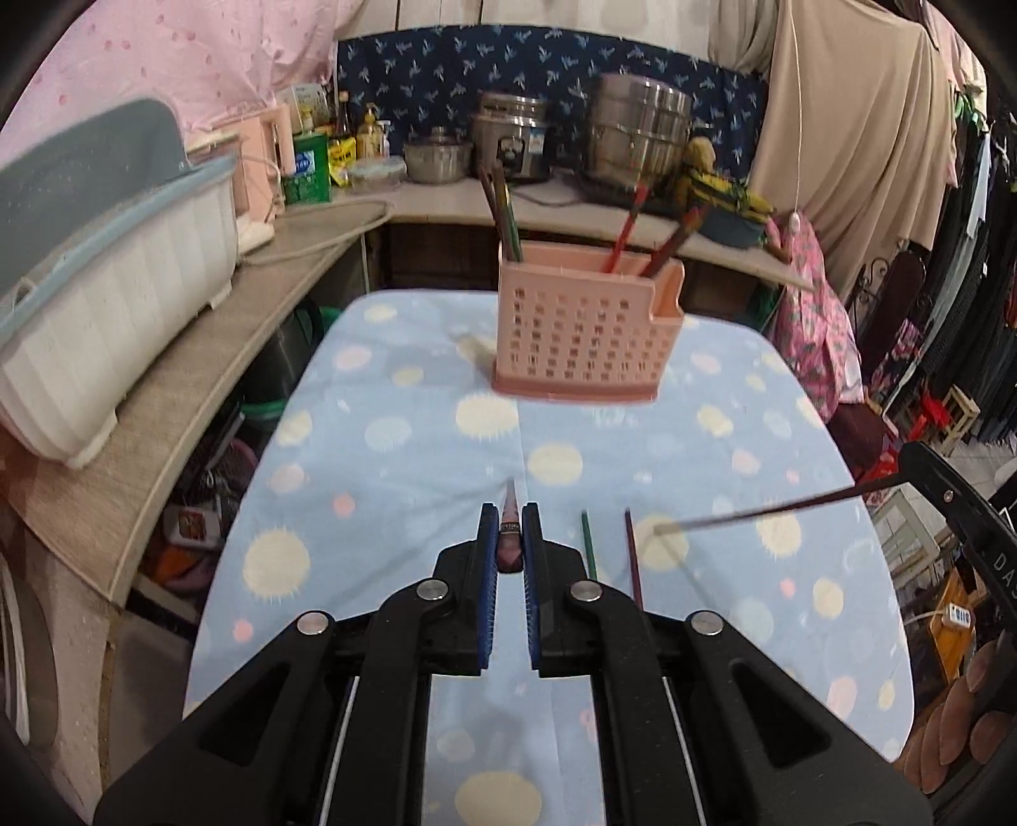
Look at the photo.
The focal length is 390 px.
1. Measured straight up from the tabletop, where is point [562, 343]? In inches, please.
2.7 inches
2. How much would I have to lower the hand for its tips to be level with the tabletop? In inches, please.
6.4 inches
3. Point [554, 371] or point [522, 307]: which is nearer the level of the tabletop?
point [554, 371]
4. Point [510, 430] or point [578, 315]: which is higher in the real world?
point [578, 315]
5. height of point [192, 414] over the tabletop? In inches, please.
2.6 inches
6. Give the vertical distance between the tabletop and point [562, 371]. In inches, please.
1.4 inches
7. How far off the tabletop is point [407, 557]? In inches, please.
0.0 inches
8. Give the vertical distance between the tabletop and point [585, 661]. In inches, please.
8.1 inches
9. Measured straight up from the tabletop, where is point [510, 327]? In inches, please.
3.1 inches
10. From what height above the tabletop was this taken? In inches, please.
11.0 inches
